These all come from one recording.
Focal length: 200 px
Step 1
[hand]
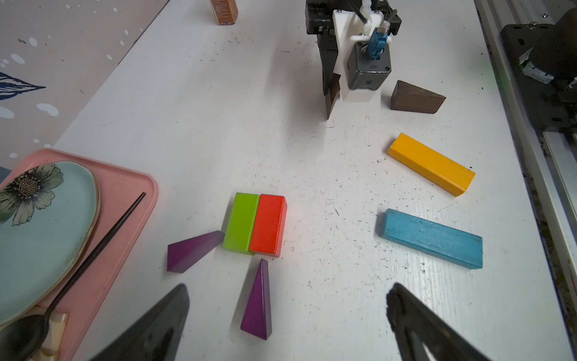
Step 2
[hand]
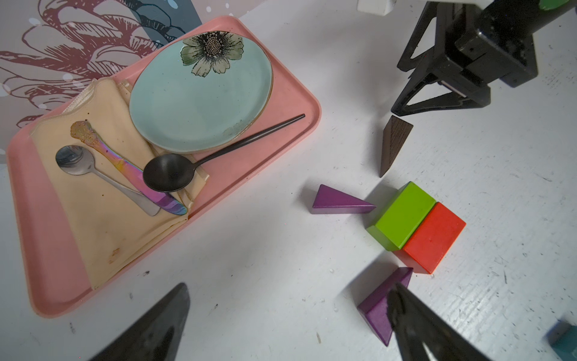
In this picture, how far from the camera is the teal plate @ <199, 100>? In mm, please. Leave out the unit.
290
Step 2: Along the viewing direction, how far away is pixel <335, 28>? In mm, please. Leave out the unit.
336
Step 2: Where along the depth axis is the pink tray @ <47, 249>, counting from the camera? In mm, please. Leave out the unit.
236
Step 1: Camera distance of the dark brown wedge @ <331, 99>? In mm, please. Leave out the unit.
292
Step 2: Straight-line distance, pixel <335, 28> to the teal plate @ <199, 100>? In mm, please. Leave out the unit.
244
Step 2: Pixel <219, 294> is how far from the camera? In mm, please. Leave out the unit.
210
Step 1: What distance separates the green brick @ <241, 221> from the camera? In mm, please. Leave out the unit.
225
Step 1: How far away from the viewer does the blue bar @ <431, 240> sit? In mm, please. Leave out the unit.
208
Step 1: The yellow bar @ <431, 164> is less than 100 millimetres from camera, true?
nope
